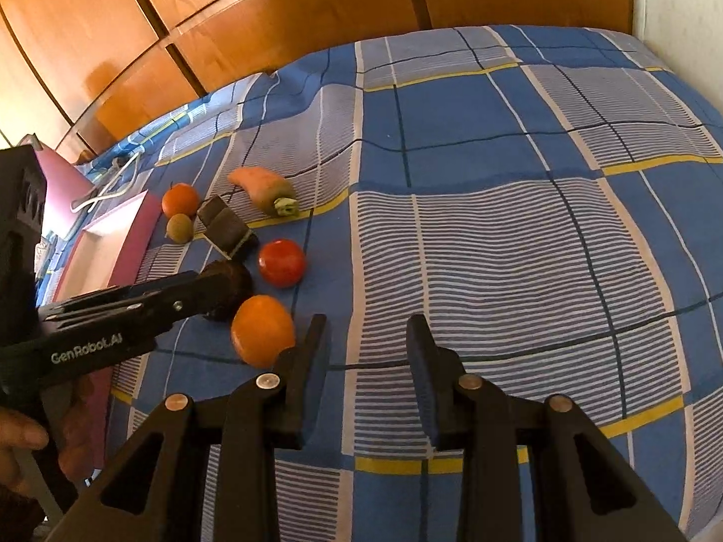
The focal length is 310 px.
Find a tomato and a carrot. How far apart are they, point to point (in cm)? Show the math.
Tomato: pixel (281, 258), depth: about 17.1 cm
Carrot: pixel (273, 195), depth: about 20.3 cm
Offset in the image plane: about 4.4 cm
Depth offset = 20.3 - 17.1 = 3.2 cm
Distance = sqrt(offset in the image plane^2 + depth offset^2) = sqrt(4.4^2 + 3.2^2) = 5.4 cm
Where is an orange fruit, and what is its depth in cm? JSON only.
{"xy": [262, 330], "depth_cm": 13.7}
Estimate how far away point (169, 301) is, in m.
0.120
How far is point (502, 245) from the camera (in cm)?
15.3
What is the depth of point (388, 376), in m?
0.127
